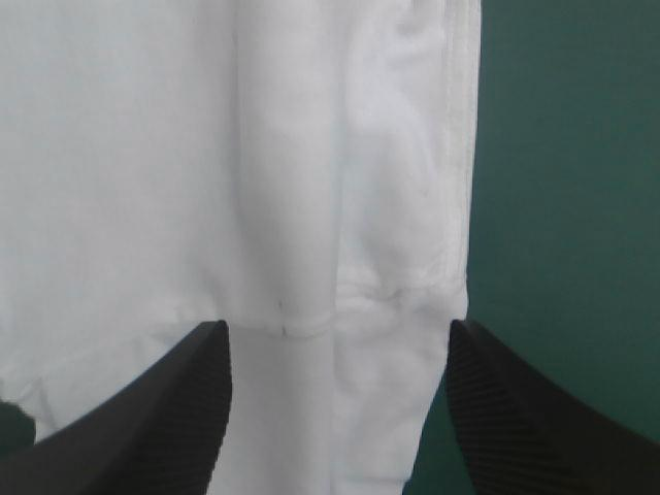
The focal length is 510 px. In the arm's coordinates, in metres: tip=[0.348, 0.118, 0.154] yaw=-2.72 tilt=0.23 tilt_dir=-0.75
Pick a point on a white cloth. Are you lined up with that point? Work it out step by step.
White cloth: pixel (213, 205)
Where the gripper would land: (348, 284)
Gap right in the image ≈ -0.050 m
Gap up in the image ≈ 0.028 m
Image right, in the arm's axes = (cos(yaw), sin(yaw)) = (cos(-2.72), sin(-2.72)) = (-0.912, -0.409)
Image up, in the arm's axes = (-sin(yaw), cos(yaw)) = (0.409, -0.912)
Move = gap right × image right + gap up × image up = -0.050 × (-0.912, -0.409) + 0.028 × (0.409, -0.912) = (0.057, -0.005) m
Goal = tip + move = (0.348, 0.118) + (0.057, -0.005) = (0.405, 0.113) m
Distance to move = √(0.057² + (-0.005)²) = 0.057 m
Lined up (within 0.02 m)? 0.057 ≥ 0.02, so no
